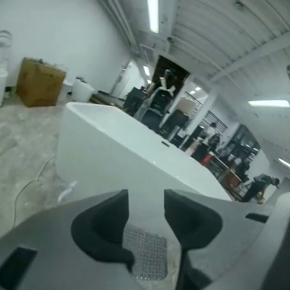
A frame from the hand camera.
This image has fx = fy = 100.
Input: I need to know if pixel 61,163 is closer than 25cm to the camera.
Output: no
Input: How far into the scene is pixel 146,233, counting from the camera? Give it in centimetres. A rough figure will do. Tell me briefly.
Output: The camera is separated from pixel 146,233 by 65cm.
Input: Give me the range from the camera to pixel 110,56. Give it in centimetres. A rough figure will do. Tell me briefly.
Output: Pixel 110,56 has a depth from the camera of 256cm.
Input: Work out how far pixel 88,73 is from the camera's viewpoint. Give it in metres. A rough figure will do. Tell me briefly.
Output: Pixel 88,73 lies at roughly 2.37m from the camera.
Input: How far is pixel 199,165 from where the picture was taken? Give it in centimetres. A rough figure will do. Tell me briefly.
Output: Pixel 199,165 is at a depth of 100cm.
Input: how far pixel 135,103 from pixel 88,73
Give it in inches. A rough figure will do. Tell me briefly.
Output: The straight-line distance between pixel 135,103 and pixel 88,73 is 72in.
